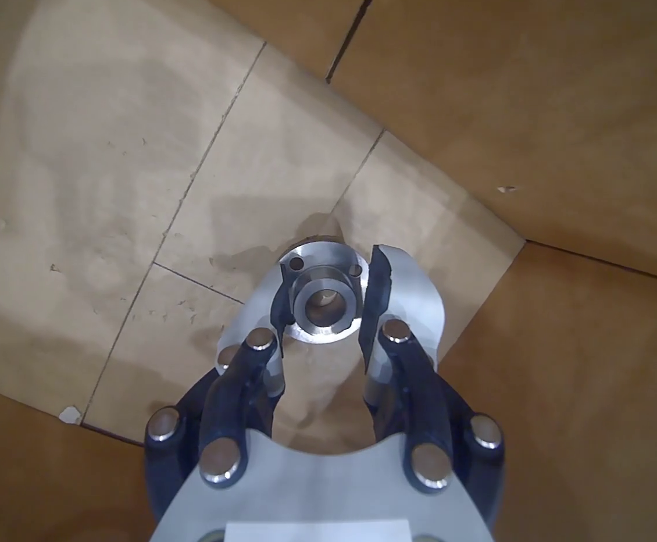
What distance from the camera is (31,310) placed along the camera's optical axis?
131mm

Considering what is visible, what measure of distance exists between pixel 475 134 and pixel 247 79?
0.096 metres

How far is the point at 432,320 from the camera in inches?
3.76

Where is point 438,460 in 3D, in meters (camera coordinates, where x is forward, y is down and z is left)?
(0.054, 0.039, -0.022)

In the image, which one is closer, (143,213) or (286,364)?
(143,213)

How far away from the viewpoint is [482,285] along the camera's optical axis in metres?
0.167

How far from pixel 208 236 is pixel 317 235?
53 mm

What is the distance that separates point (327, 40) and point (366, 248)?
90 millimetres

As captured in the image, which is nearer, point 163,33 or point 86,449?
point 163,33

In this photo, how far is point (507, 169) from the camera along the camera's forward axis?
0.325 ft

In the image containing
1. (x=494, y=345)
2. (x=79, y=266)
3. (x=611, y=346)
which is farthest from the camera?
(x=494, y=345)

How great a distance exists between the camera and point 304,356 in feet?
0.536

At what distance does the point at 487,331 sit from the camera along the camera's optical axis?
0.521ft

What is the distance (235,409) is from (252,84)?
12.7cm

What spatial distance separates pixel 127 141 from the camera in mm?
119

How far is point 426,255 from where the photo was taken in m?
0.156

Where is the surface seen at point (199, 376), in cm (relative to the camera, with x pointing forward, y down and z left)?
(15.7, 6.0, 7.4)

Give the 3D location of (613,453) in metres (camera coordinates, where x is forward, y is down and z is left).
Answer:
(0.088, 0.065, -0.102)

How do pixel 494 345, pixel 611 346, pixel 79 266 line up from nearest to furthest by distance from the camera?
1. pixel 611 346
2. pixel 79 266
3. pixel 494 345

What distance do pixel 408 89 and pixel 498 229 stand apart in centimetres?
10.6

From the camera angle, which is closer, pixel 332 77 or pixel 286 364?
pixel 332 77

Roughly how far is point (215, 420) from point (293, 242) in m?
0.093

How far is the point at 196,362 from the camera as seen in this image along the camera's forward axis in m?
0.154
